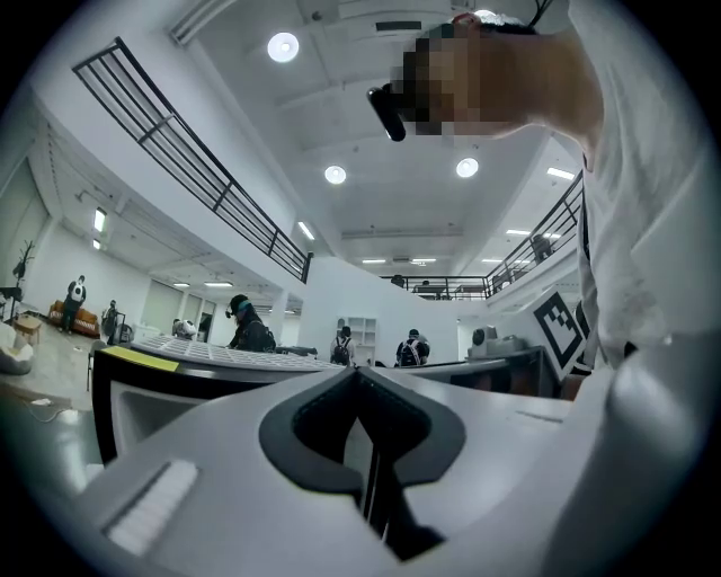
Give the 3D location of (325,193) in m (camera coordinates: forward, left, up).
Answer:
(5.308, 1.025, 3.050)

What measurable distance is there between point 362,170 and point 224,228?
4.02 m

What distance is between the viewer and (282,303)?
386.6cm

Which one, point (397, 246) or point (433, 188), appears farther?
point (397, 246)

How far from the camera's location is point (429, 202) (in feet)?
17.02

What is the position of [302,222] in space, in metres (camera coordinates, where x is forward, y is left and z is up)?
(5.874, 1.935, 2.223)

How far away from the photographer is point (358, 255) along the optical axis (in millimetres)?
8574

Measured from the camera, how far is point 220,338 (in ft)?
18.75

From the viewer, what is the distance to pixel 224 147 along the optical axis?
213.2 centimetres

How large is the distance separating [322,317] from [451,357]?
11.010 ft

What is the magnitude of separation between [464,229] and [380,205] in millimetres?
3632

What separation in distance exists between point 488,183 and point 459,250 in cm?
386.5

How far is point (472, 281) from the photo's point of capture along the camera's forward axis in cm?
597.9

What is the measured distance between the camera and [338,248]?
7.73 m

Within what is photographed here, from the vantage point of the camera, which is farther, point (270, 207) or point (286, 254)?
point (286, 254)

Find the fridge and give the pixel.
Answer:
(170, 373)

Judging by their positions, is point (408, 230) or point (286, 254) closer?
point (286, 254)

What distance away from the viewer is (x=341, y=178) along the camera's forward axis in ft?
12.70
